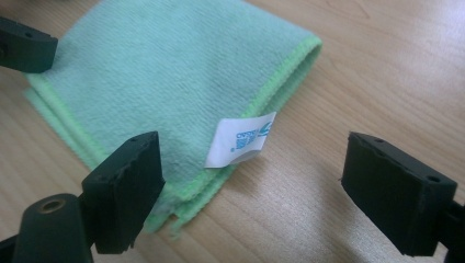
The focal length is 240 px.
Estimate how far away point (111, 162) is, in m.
0.068
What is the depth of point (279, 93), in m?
0.105
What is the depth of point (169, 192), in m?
0.097
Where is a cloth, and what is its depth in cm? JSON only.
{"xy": [168, 65], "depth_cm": 10.8}
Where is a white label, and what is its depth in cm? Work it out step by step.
Position in the image: (241, 134)
Edges: (237, 119), (243, 160)
Apparent size = sqrt((243 - 237)**2 + (160 - 119)**2) = 41 px
Real size ~ 1.5 cm
Depth = focal length * real size / apparent size = 240 * 1.5 / 41 = 8.8 cm
